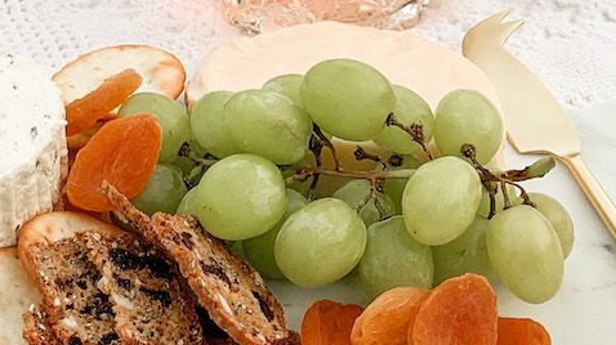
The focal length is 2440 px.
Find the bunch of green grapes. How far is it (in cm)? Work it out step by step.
Location: (358, 213)
Endpoints: (121, 113), (571, 231)
Size in the image = sqrt((571 - 121)^2 + (231 - 113)^2) = 465 px
Physical size: about 13.1 cm
Distance = focal length * physical size / size in the image = 2440 * 13.1 / 465 = 68.7 cm
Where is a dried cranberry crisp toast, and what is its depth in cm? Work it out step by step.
Location: (210, 273)
Endpoints: (103, 184), (281, 340)
Size in the image = sqrt((281 - 103)^2 + (340 - 184)^2) = 237 px
Physical size: about 6.3 cm
Distance = focal length * physical size / size in the image = 2440 * 6.3 / 237 = 64.9 cm
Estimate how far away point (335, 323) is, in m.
0.667
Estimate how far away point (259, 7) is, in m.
0.887
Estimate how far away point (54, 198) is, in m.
0.711
